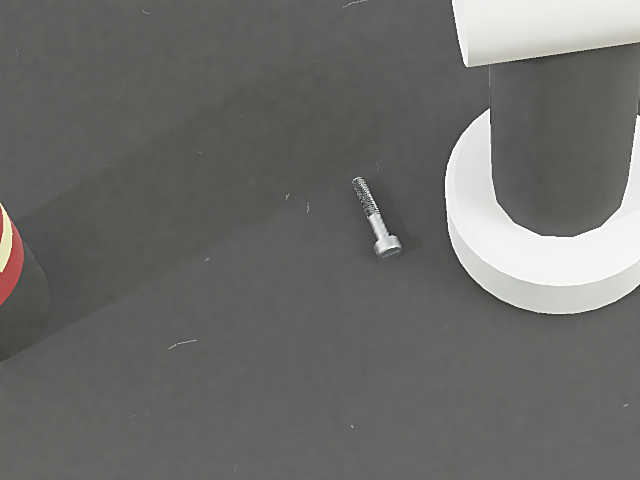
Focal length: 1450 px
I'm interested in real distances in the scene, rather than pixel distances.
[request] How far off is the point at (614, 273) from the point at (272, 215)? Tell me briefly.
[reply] It's about 15.8 centimetres.
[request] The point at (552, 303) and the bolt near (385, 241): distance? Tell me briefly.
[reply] It's about 7.7 centimetres.
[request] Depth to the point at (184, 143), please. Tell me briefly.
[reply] 67.8 centimetres from the camera.
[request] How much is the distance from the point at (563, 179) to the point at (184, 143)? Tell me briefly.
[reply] Roughly 20.1 centimetres.
